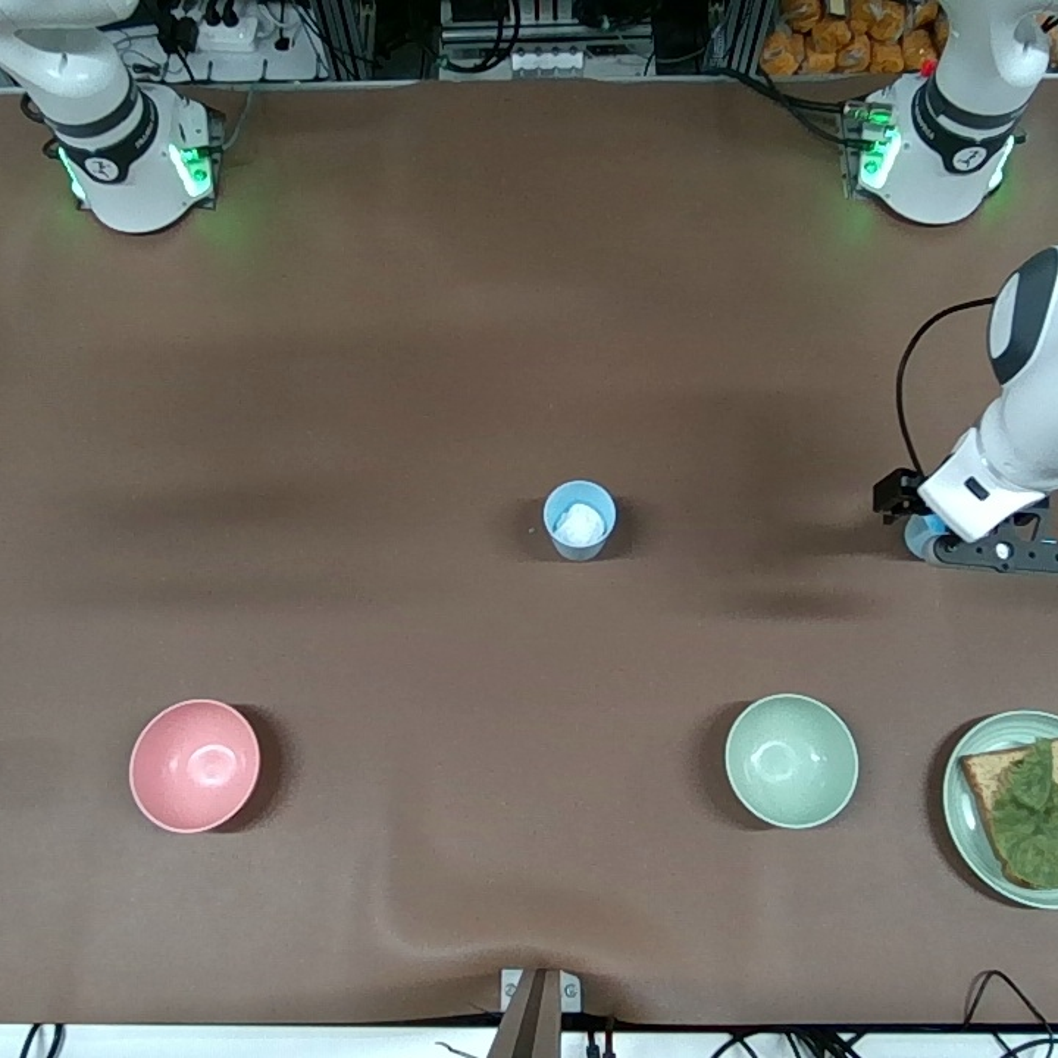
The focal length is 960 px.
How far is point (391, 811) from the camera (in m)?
1.015
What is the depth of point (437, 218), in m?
1.262
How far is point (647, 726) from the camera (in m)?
1.040
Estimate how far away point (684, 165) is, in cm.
129.5
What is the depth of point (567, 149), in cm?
129.2
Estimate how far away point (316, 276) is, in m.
1.247
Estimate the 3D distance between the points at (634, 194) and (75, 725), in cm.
94.6
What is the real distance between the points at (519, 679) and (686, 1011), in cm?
36.9
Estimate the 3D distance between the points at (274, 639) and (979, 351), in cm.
92.6
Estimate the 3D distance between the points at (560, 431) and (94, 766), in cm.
64.7
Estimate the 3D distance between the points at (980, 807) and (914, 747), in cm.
8.5
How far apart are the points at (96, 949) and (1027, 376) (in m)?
1.012
